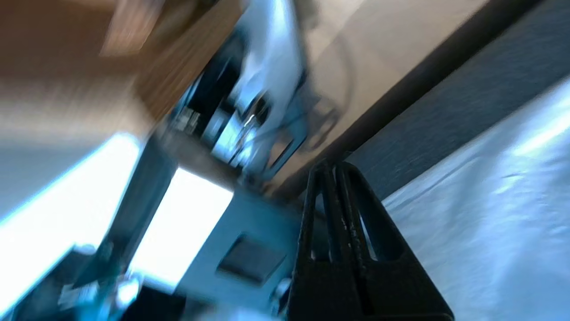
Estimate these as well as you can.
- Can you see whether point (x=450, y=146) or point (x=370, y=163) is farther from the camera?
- Point (x=370, y=163).
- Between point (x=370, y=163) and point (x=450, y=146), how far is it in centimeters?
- 20.3 cm.
